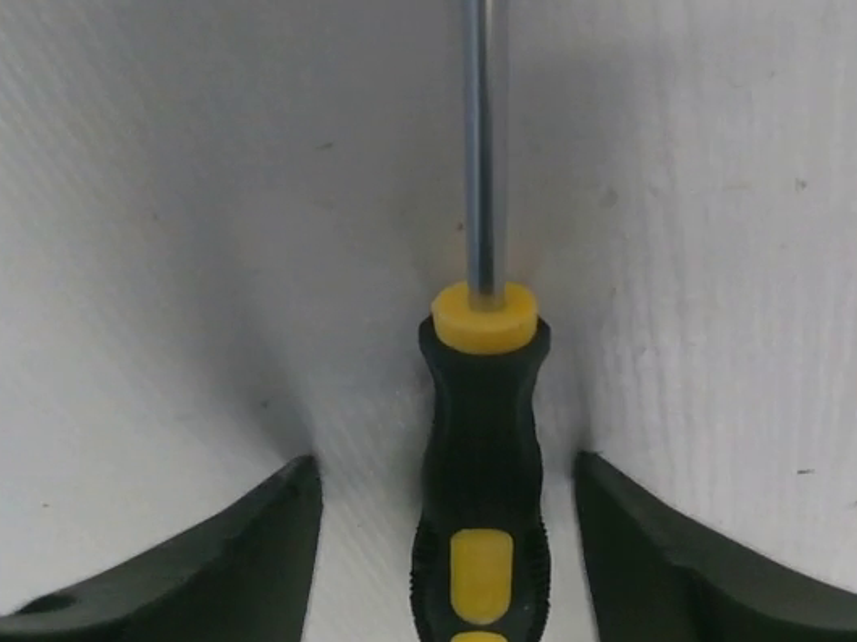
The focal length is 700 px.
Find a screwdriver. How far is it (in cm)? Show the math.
Location: (481, 549)
Edge pixels: (419, 340), (548, 340)
Span in pixels = 548 - 419 = 129 px
Real span: about 2.3 cm
Distance from the camera = focal length * real span / span in pixels = 700 * 2.3 / 129 = 12.5 cm
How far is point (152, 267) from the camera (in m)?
0.12
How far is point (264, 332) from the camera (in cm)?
12.9
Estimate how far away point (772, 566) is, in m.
0.09
